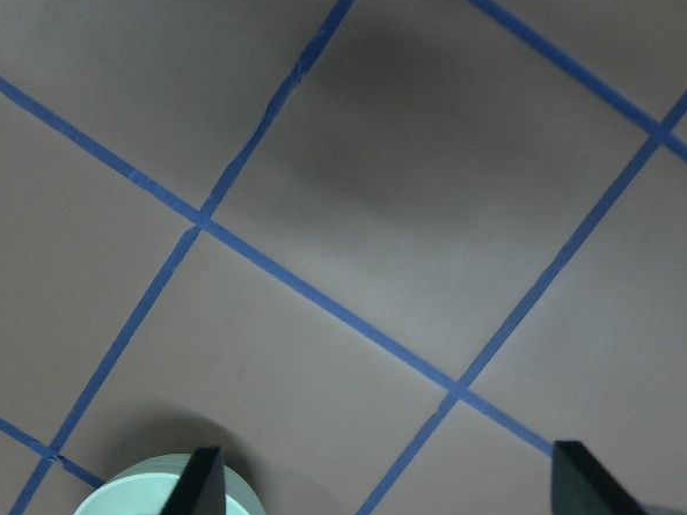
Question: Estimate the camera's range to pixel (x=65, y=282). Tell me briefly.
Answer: 0.395 m or so.

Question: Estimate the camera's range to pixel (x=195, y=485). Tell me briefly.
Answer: 0.123 m or so.

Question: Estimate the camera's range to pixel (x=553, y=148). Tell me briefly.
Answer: 0.368 m or so.

